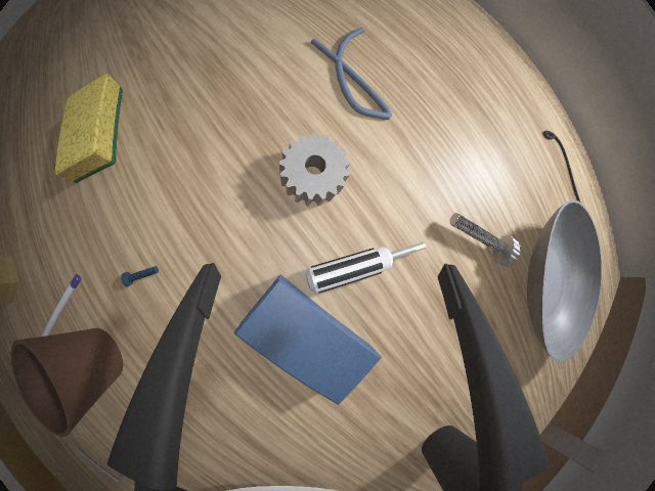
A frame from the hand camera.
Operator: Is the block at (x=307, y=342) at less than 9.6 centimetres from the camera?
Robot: No
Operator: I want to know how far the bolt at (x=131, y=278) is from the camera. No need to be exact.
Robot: Around 15 centimetres
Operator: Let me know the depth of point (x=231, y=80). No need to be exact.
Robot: Around 18 centimetres
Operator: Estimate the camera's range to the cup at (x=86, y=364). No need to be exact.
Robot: Around 10 centimetres
